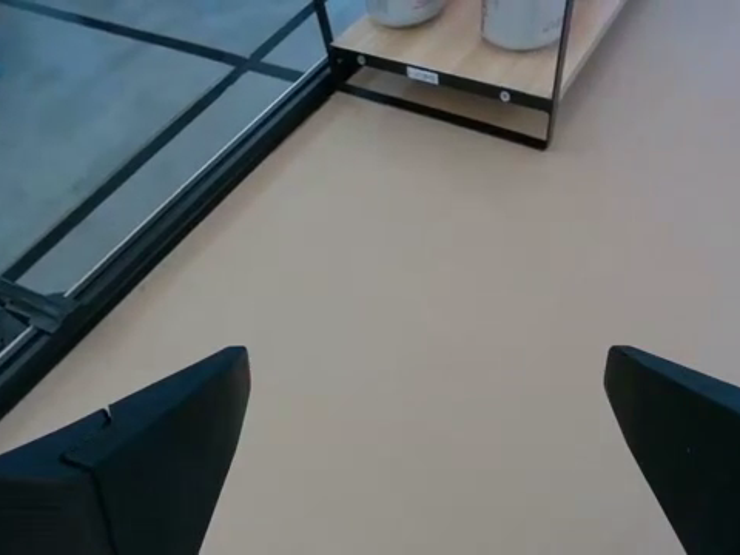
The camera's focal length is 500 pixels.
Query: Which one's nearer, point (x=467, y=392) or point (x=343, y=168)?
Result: Point (x=467, y=392)
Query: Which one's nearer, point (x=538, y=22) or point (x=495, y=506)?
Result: Point (x=495, y=506)
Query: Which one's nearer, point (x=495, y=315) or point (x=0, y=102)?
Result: Point (x=495, y=315)
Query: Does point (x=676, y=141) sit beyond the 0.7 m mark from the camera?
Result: No
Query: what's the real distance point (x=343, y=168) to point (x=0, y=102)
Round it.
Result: 2.41 m
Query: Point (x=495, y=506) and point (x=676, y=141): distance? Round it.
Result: 0.30 m
